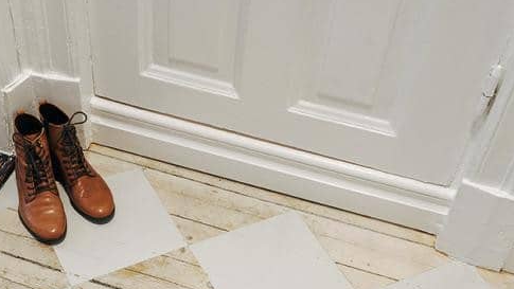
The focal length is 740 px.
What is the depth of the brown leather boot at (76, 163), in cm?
164.6
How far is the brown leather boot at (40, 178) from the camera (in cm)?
160.5
